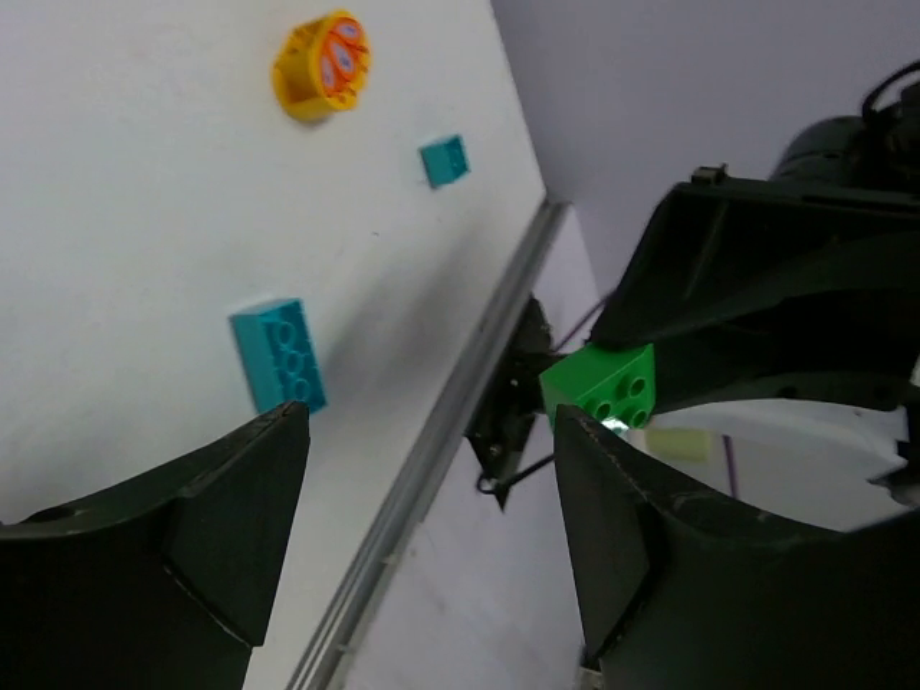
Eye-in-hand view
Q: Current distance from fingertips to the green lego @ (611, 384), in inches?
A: 2.9 inches
